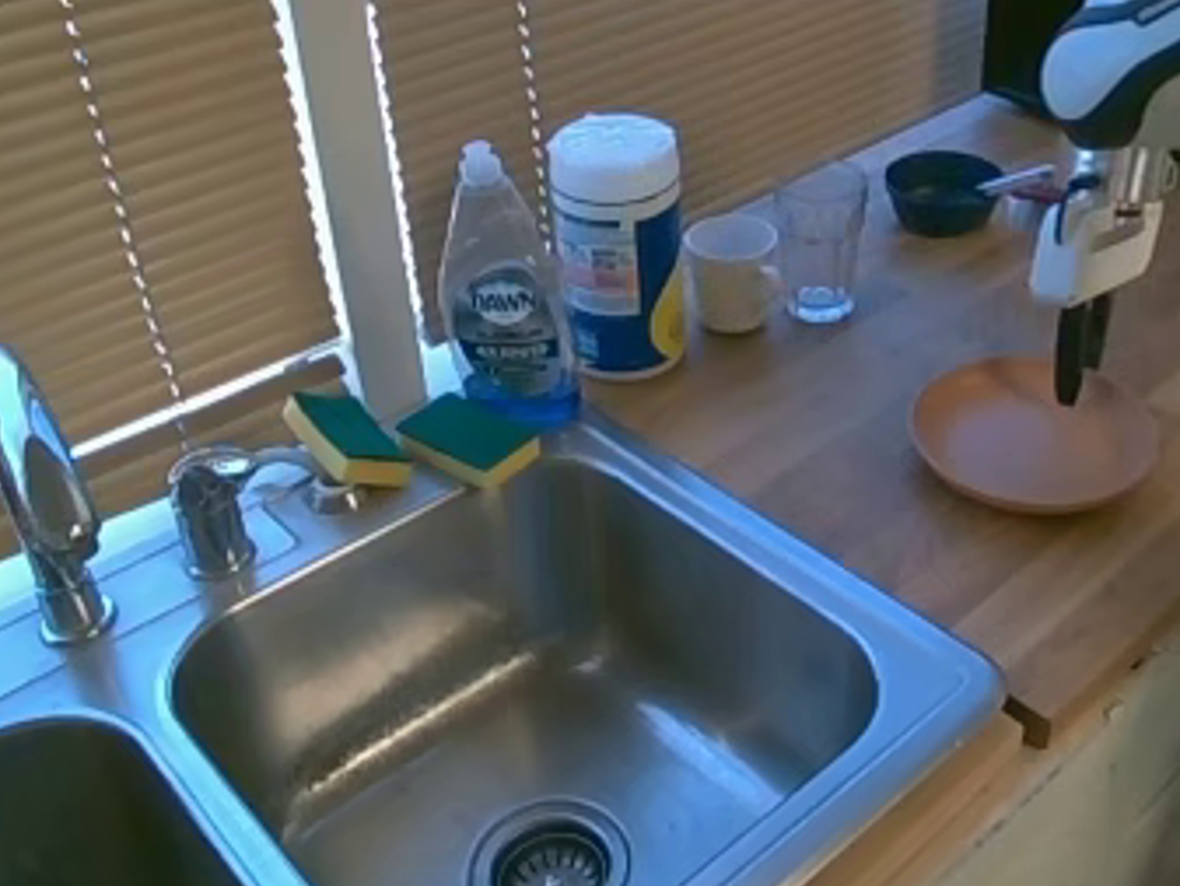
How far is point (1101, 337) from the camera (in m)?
1.17
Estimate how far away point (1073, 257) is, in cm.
105.6
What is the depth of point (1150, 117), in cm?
96.6
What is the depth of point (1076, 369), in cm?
114.4
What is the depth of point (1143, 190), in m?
1.09
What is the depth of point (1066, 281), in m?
1.06
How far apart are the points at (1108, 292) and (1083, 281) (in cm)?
8.9
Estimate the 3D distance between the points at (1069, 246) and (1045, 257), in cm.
2.1
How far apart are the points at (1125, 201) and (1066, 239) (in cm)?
7.2
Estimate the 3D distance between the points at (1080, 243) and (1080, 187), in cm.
4.5
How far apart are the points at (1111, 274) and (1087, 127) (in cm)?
20.0
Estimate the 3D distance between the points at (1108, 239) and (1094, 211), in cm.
5.7
